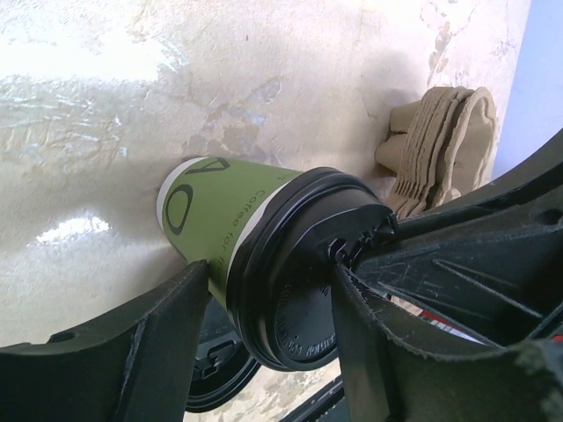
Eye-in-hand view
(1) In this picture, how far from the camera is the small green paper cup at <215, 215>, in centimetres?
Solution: 15.0
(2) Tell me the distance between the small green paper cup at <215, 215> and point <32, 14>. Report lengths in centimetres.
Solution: 11.7
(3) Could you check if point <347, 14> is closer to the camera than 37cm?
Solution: Yes
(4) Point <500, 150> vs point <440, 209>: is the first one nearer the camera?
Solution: No
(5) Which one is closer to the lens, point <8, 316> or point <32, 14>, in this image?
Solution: point <32, 14>
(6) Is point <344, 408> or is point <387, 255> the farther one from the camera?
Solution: point <344, 408>
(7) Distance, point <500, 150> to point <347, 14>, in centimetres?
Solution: 50.8
